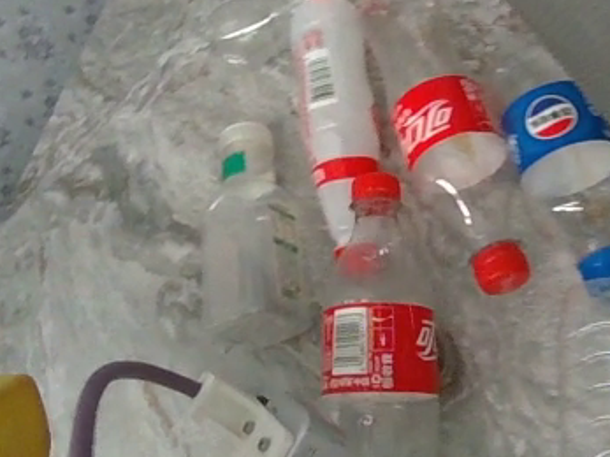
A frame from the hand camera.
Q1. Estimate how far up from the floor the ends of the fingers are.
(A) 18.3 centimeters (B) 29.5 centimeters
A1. (B) 29.5 centimeters

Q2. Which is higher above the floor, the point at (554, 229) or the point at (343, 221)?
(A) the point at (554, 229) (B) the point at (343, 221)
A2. (B) the point at (343, 221)

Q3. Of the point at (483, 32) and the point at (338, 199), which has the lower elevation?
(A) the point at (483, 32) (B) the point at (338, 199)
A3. (A) the point at (483, 32)

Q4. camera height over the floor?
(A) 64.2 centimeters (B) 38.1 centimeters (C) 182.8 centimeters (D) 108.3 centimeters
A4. (B) 38.1 centimeters

